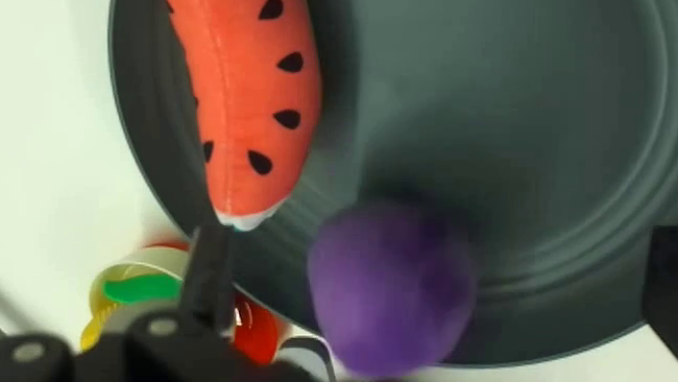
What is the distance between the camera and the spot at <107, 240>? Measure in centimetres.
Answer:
43.5 cm
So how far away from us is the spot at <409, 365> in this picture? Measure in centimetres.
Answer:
30.7 cm
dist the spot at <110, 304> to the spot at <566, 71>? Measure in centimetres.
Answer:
25.4 cm
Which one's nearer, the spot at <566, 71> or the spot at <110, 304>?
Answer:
The spot at <566, 71>
